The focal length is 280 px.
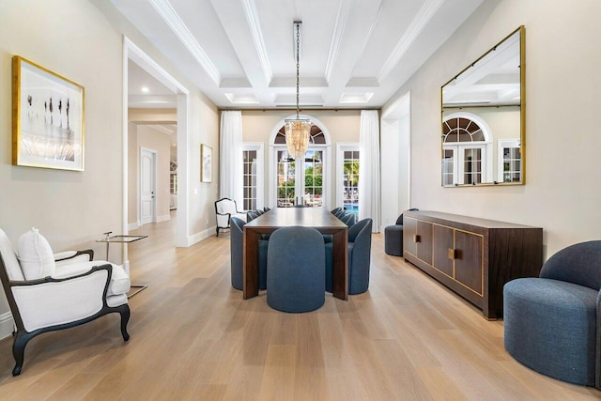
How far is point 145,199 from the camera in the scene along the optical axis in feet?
29.1

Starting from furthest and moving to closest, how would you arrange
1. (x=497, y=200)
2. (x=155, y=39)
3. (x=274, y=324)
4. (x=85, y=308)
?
1. (x=155, y=39)
2. (x=497, y=200)
3. (x=274, y=324)
4. (x=85, y=308)

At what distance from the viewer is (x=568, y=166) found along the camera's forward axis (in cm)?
210

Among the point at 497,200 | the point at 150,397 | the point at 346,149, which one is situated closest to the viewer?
the point at 150,397

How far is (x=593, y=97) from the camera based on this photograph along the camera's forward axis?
192 cm

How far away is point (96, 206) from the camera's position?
294 cm

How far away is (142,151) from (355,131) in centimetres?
627

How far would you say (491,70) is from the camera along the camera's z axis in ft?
9.62

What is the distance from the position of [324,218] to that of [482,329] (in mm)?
1821

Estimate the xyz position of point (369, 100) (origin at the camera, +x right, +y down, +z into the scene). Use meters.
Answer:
(1.60, -2.30, 6.59)

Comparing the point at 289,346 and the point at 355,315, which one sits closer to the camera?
the point at 289,346

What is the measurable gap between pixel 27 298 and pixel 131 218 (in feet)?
23.2

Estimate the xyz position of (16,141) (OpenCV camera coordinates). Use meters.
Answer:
(-2.07, -0.43, 2.07)

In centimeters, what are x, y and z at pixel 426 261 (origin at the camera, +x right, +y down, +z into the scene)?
(158, 76, 355)

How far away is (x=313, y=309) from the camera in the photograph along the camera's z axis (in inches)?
99.3

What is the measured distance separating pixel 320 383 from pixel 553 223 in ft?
7.02

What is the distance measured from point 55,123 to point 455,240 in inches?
150

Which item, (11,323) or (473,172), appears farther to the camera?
(473,172)

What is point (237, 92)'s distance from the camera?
619 cm

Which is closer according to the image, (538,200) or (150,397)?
(150,397)

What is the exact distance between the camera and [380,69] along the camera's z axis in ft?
17.5

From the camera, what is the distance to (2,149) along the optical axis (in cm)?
201

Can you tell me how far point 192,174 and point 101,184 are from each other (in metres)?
2.60
